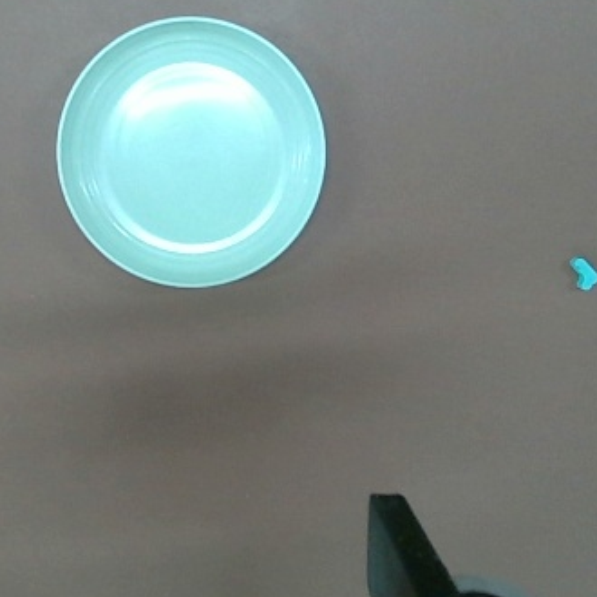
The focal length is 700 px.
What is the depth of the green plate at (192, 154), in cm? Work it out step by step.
True span ≈ 19.7 cm
Edges: (191, 18), (191, 286)
Span in the image = 286 - 18 = 268 px
Depth = focal length · true span / span in the image = 700 · 19.7 / 268 = 51.5 cm
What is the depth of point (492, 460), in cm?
57.6
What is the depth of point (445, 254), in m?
0.55
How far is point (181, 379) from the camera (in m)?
0.57
